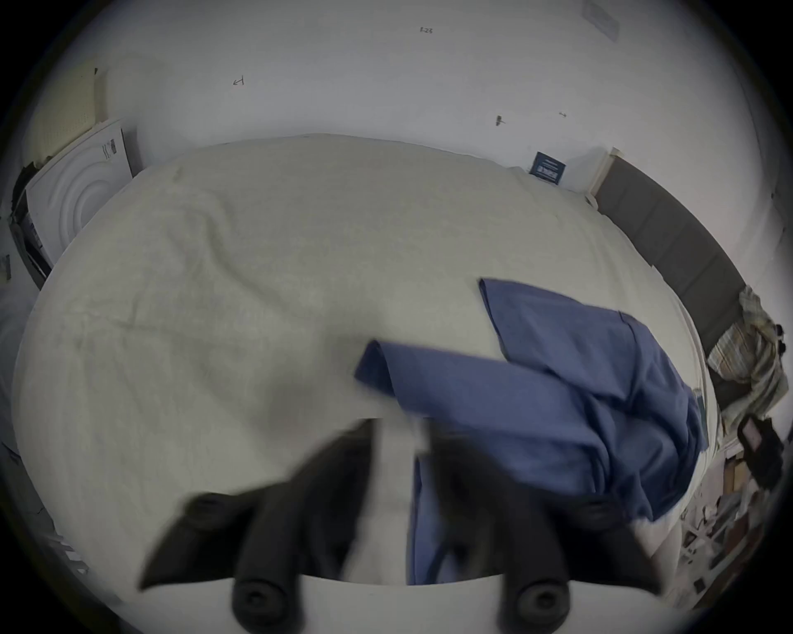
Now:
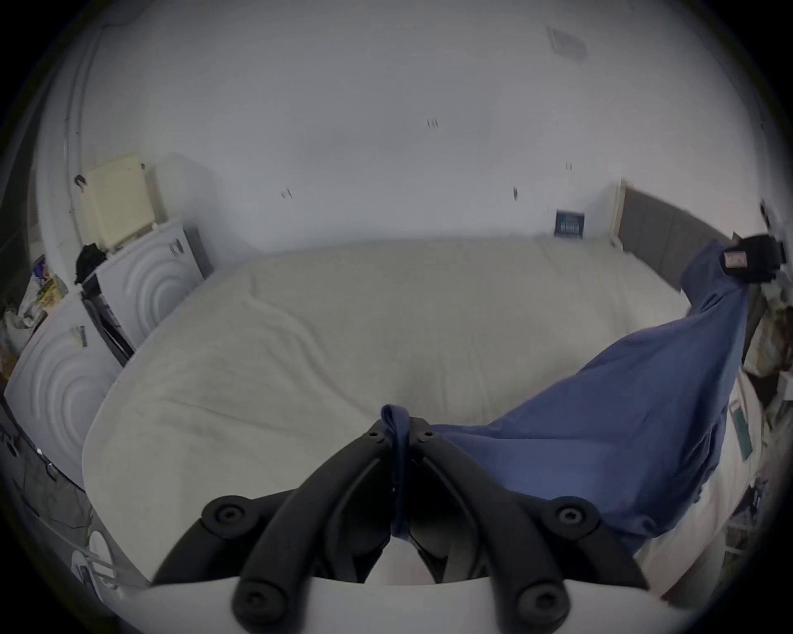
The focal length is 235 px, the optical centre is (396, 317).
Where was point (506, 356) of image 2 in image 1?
[476, 259]
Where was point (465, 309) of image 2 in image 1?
[426, 202]
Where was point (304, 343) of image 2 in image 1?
[212, 221]
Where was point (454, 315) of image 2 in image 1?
[411, 204]
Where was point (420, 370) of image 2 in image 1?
[358, 255]
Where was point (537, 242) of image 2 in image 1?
[514, 174]
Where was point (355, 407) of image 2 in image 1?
[256, 296]
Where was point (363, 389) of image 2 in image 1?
[273, 272]
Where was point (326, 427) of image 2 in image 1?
[211, 326]
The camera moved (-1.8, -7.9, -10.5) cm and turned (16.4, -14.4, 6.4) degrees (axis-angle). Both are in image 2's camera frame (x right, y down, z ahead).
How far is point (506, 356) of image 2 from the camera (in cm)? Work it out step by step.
In image 1: (476, 259)
Lens distortion: too large to triangulate
Depth ≈ 37.6 cm
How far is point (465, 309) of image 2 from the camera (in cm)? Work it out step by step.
In image 1: (426, 202)
Lens distortion: too large to triangulate
Depth ≈ 49.2 cm
